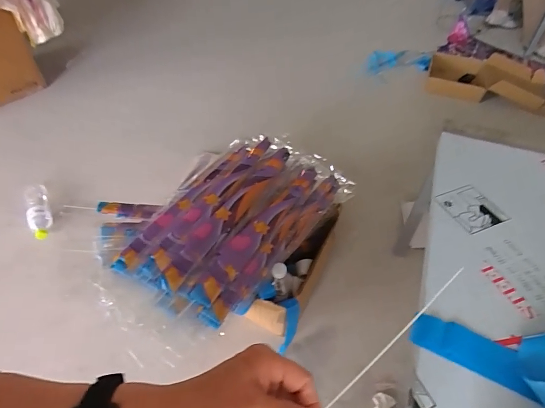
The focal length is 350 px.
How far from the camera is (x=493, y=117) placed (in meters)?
1.626

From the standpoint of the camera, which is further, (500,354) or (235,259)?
(235,259)

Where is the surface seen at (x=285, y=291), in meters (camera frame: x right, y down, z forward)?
(0.031, 0.204, 0.814)

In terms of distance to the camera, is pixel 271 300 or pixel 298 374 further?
pixel 271 300

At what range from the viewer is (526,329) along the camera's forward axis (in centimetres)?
45.8

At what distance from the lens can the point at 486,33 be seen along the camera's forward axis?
89.42 inches

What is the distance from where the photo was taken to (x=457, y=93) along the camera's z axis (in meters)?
1.678

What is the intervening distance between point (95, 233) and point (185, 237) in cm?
21.5

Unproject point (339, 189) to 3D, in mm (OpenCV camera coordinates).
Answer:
(198, -43, 1034)

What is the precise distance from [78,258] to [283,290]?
17.49 inches

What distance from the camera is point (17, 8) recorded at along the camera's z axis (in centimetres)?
136.9

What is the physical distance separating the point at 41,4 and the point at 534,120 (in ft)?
7.128

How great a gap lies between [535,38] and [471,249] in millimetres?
2033

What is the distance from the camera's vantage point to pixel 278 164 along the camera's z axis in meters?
0.924

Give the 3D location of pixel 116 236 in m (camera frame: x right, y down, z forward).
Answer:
(-0.343, 0.071, 0.766)

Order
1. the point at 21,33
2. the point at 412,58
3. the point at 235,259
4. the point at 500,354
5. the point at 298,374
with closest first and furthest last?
the point at 298,374 < the point at 500,354 < the point at 235,259 < the point at 21,33 < the point at 412,58

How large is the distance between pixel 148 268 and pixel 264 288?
0.835 ft

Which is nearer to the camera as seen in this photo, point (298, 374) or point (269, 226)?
point (298, 374)

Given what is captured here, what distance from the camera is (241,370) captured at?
10.62 inches

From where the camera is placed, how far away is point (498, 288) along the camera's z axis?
19.67 inches

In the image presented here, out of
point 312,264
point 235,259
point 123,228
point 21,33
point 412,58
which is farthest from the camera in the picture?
point 412,58

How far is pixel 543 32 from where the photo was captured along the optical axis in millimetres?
1917

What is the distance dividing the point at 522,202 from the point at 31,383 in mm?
735
